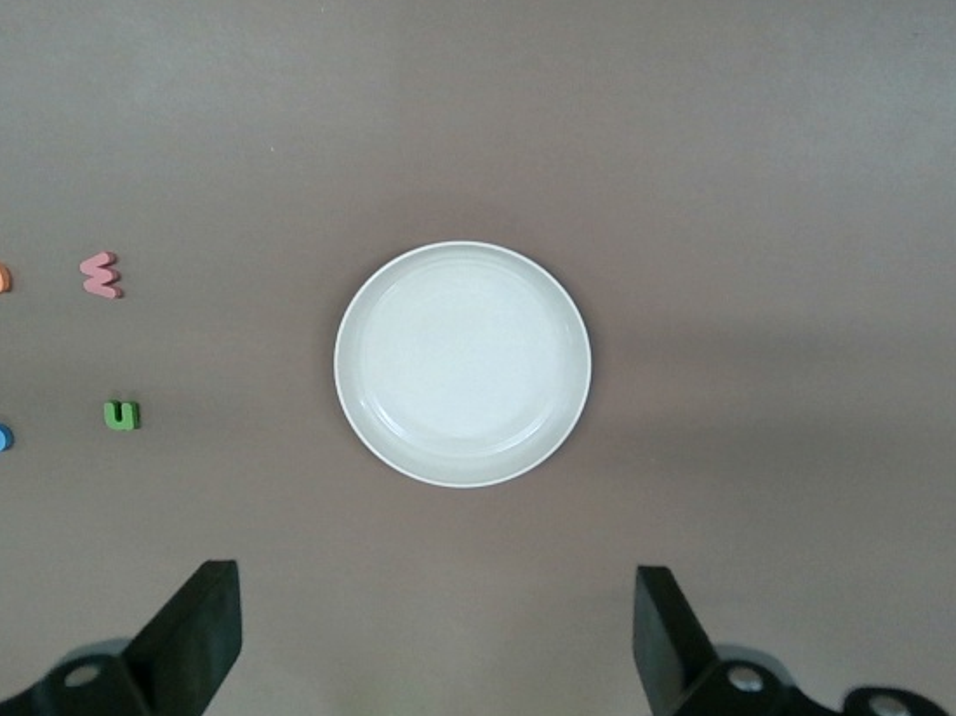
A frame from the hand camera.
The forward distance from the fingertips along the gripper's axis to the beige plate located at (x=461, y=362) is 37.7 cm.
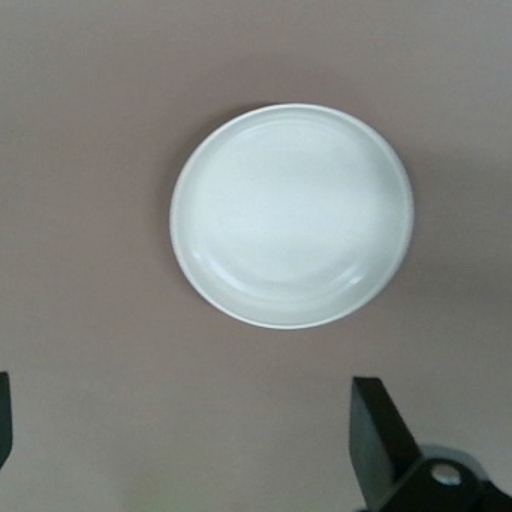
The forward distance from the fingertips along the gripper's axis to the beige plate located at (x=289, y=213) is 33.3 cm.
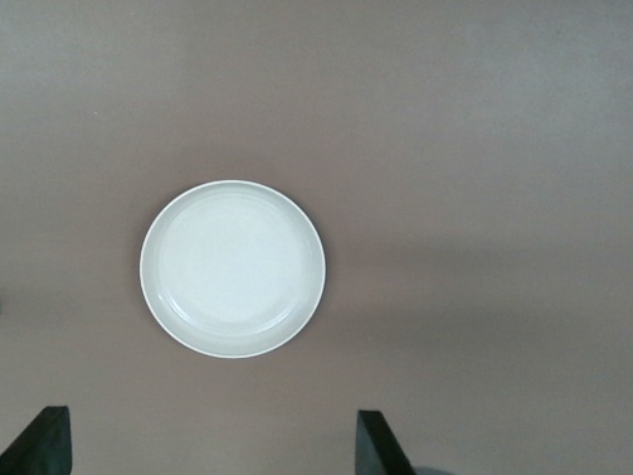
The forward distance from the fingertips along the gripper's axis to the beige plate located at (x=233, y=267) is 37.7 cm.
